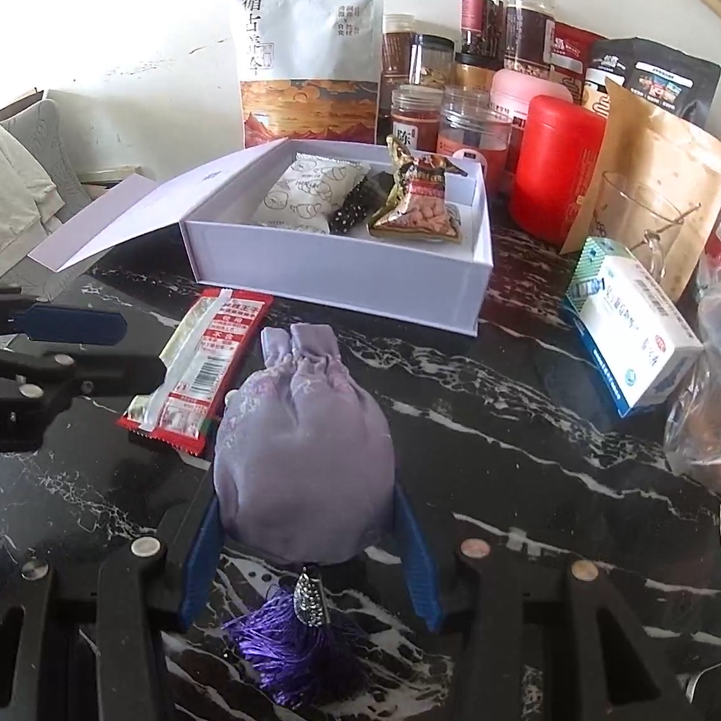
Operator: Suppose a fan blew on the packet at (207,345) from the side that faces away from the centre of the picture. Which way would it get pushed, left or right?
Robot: right
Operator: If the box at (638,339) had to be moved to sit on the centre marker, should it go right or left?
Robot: left
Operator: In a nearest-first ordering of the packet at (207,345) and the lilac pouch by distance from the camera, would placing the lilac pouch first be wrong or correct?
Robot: correct
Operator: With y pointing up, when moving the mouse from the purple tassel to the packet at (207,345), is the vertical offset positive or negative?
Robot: positive
